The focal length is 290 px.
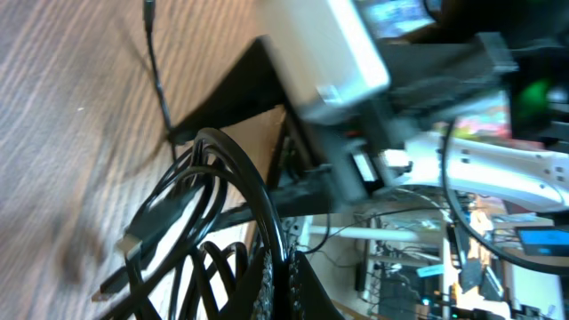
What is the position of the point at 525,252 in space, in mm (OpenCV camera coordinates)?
(1646, 627, 1957)

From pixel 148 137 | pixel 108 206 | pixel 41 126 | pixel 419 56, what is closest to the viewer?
pixel 419 56

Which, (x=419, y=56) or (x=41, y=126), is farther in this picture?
(x=41, y=126)

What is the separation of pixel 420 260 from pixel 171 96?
265.8cm

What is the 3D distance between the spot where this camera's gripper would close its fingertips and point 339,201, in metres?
0.051

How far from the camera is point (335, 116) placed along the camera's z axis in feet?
0.298

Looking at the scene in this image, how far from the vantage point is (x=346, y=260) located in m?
2.090

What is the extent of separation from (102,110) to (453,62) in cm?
27.1

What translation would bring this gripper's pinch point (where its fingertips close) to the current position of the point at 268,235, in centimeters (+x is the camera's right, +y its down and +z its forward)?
(-0.5, -1.0, -0.4)

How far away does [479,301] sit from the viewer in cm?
137.5

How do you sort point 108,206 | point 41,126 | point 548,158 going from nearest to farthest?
point 41,126 < point 108,206 < point 548,158

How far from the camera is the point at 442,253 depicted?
1161mm

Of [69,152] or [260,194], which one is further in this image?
[69,152]

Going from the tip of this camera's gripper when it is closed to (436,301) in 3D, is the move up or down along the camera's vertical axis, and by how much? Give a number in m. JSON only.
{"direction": "down", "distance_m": 0.497}

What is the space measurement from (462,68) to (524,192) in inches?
12.29

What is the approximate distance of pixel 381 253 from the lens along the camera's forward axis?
8.412 feet

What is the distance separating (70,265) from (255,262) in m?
0.225

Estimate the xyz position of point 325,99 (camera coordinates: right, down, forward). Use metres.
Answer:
(0.011, -0.017, 0.082)

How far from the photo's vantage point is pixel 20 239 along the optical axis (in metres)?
0.206

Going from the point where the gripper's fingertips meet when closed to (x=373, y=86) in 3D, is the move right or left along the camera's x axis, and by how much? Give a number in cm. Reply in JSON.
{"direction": "right", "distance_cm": 2.5}

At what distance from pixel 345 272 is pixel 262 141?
6.284ft

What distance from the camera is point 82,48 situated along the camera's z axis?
0.799ft

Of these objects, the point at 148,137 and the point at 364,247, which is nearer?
the point at 148,137

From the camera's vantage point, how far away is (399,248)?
2662mm

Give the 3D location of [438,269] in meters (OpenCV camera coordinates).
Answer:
(0.606, 0.432, 1.134)

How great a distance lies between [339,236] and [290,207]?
199.9 centimetres

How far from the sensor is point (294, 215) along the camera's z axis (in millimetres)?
144
